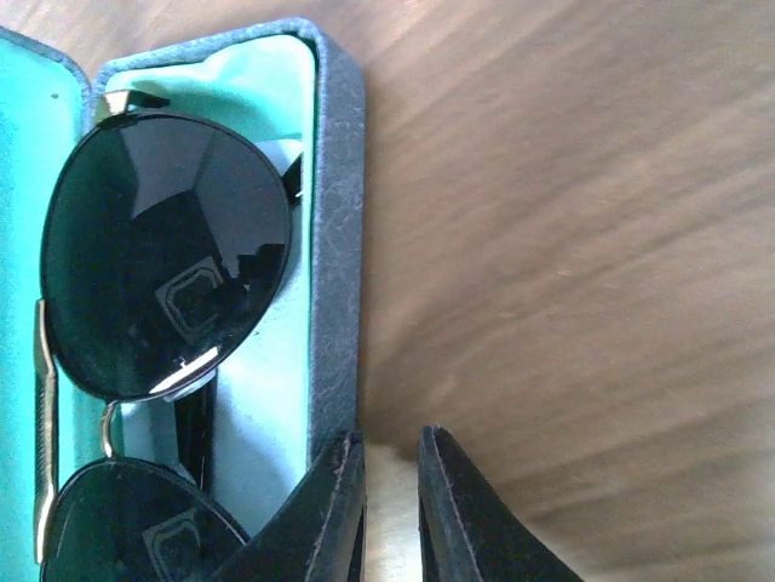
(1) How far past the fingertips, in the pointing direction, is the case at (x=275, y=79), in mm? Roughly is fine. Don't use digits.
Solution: Twenty-seven millimetres
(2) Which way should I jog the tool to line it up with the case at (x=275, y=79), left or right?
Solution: Left
